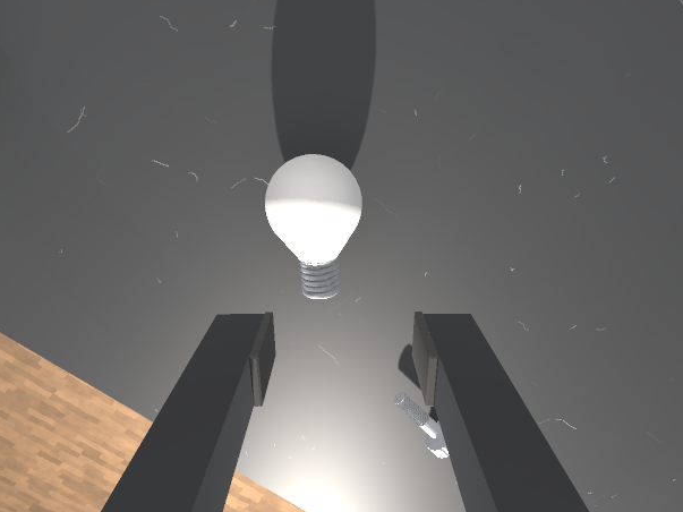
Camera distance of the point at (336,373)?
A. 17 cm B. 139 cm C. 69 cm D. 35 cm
D
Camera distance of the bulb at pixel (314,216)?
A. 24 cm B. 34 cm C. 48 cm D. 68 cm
A
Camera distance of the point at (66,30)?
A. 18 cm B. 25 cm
B
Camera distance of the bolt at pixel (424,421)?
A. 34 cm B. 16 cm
A
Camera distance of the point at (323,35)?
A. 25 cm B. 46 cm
A
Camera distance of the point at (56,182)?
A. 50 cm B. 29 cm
B
